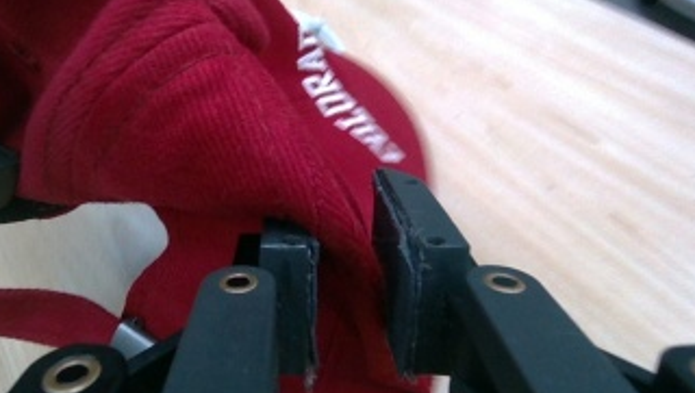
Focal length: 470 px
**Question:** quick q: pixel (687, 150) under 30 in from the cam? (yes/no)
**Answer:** Yes.

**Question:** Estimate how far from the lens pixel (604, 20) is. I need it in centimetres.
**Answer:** Approx. 44.1 cm.

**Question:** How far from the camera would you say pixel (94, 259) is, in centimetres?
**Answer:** Approx. 22.8 cm.

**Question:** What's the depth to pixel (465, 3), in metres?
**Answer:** Approx. 0.432 m.

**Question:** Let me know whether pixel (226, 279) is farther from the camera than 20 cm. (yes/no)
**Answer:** No.

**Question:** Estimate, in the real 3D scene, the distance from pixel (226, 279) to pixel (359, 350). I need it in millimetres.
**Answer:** Approx. 46 mm.

